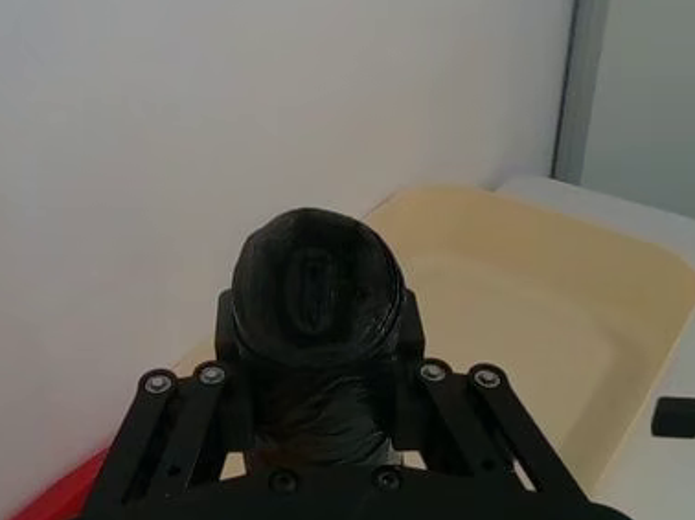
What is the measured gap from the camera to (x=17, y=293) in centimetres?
35.0

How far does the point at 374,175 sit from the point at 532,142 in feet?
1.216

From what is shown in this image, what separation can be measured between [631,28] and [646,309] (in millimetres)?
447

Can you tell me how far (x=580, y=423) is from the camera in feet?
1.657

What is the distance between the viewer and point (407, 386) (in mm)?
163

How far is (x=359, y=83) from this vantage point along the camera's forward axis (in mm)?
529

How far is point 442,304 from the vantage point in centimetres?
60.1

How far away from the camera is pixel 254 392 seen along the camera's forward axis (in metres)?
0.160

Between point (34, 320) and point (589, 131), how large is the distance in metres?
0.775

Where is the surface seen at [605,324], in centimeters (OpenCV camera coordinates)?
(20.0, 5.0, 57.9)

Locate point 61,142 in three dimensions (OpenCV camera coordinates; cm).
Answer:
(-13.9, -5.7, 34.1)

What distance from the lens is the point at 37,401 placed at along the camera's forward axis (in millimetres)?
382

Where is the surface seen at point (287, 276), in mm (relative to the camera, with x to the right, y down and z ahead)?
(-13, 3, 155)

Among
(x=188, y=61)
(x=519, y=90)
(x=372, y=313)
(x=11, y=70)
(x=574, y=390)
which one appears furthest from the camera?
(x=519, y=90)

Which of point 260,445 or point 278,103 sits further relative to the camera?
point 278,103

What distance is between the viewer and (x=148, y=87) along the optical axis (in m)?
0.373

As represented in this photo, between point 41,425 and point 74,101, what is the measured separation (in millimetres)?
178

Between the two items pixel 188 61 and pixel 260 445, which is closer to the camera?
pixel 260 445

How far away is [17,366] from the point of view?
36.4 cm

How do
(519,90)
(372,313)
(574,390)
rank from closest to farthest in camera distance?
1. (372,313)
2. (574,390)
3. (519,90)

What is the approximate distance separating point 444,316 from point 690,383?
0.183m

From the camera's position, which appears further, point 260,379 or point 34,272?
point 34,272

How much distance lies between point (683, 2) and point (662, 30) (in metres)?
0.036
